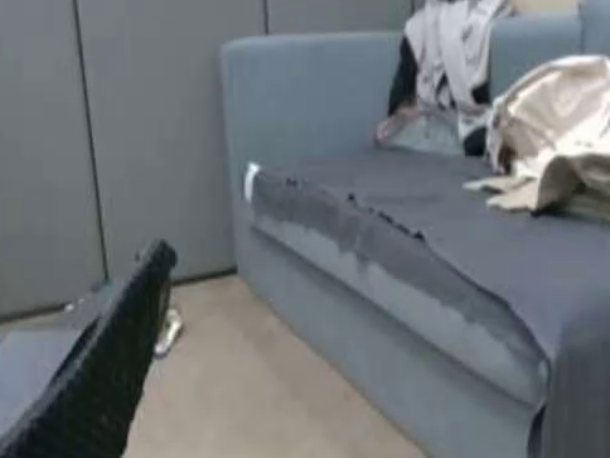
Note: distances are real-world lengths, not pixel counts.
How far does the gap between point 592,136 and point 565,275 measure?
1.393ft

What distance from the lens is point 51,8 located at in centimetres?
170.0

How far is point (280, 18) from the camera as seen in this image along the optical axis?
6.232 feet

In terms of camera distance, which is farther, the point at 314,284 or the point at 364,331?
the point at 314,284

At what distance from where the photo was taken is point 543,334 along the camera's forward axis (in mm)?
653

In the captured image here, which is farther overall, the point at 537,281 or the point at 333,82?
the point at 333,82

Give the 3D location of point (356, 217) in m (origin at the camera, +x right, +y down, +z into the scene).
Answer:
(0.092, -0.013, 1.083)

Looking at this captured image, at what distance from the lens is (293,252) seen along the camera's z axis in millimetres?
1444

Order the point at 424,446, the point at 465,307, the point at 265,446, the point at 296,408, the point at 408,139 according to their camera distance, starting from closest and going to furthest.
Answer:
1. the point at 465,307
2. the point at 424,446
3. the point at 265,446
4. the point at 296,408
5. the point at 408,139

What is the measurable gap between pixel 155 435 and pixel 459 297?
62.3 centimetres

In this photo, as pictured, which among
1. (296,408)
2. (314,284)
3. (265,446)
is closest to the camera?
(265,446)

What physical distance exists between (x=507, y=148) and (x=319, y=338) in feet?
1.680

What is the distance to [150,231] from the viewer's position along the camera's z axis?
1870 mm

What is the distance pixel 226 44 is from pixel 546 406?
4.629 ft

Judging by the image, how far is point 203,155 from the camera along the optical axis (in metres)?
1.881

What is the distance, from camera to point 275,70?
174.4 cm

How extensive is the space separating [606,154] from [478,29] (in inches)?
28.98

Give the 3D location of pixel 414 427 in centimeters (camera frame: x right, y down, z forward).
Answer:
(18.1, 24.7, 99.5)

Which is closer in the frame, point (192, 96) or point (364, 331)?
point (364, 331)

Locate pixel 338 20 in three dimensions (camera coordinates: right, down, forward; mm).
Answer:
(111, -482, 1962)

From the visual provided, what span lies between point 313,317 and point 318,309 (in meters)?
0.047

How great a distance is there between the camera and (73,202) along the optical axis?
178.9 centimetres

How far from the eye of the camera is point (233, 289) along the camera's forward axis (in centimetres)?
184.6
